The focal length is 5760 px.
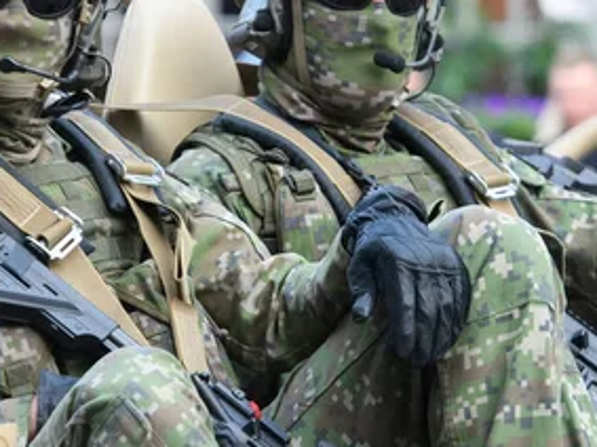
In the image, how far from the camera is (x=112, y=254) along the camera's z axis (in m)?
9.88

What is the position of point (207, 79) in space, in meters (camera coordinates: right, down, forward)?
(-0.18, -0.29, 11.69)

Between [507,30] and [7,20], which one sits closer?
[7,20]

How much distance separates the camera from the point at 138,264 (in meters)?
9.89

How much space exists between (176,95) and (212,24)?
31 centimetres

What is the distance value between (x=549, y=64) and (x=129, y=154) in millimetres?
24913

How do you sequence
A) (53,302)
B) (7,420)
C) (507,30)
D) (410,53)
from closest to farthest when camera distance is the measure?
(7,420), (53,302), (410,53), (507,30)

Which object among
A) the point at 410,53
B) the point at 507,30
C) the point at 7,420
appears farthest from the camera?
the point at 507,30

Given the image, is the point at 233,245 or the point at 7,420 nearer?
the point at 7,420

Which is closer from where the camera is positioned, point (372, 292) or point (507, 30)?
point (372, 292)

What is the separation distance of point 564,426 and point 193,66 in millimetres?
2684

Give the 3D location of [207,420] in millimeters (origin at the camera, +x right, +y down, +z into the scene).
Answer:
(-131, 284, 8301)

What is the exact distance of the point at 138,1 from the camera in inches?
457

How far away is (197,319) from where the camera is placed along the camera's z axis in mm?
9760

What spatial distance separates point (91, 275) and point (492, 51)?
25.3m

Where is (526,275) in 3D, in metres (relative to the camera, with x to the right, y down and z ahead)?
(0.36, 0.08, 9.18)

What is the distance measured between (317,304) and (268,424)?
22.3 inches

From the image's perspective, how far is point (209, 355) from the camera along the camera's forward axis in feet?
32.2

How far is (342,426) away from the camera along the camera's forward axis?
31.0ft

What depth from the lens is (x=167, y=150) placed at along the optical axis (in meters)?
11.4

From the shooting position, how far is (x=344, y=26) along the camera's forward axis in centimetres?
1134

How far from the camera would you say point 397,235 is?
29.7ft

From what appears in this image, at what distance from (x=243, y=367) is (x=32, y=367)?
1120 millimetres
